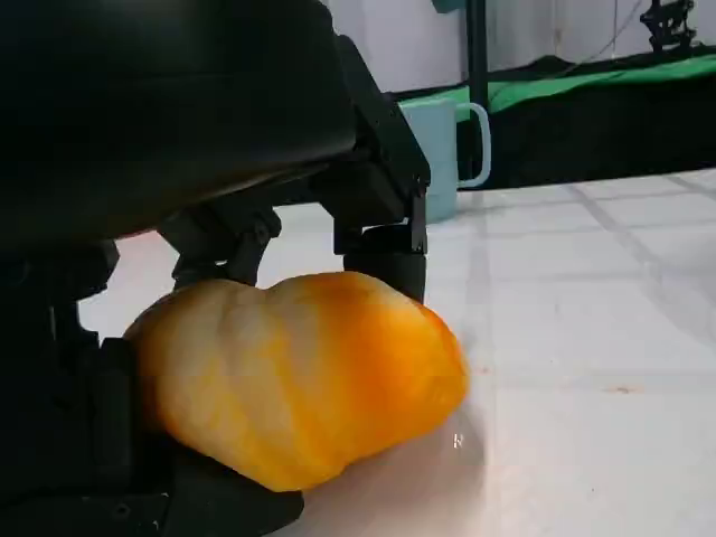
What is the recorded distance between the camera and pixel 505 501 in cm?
10.7

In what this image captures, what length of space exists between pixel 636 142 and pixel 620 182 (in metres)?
0.19

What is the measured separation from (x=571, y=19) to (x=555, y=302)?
1855 millimetres

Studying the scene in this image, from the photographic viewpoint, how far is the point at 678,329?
168 mm

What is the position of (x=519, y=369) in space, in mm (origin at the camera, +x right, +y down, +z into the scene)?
(56, 36, 159)

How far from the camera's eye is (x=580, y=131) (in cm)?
57.8

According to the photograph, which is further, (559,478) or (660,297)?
(660,297)

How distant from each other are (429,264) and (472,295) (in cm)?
6.0

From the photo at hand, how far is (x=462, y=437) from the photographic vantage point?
0.13m

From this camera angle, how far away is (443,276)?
0.849 ft

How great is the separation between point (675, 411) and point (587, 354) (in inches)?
1.48

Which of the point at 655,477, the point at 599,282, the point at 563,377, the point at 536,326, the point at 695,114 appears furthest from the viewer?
the point at 695,114

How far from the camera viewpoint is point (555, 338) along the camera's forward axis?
176 millimetres

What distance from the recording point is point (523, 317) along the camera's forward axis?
0.650 ft

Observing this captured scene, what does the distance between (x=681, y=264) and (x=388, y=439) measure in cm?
20.9

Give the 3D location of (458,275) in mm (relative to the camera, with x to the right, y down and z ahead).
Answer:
(55, 3, 257)

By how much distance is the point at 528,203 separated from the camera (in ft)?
1.31

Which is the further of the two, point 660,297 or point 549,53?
point 549,53

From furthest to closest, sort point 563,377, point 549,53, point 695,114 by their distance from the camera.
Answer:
point 549,53 → point 695,114 → point 563,377

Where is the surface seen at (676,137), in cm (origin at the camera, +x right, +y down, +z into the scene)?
(39.8, -17.0, 55.4)

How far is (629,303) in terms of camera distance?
195mm

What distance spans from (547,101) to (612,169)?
12.5 centimetres

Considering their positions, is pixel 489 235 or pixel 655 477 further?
pixel 489 235
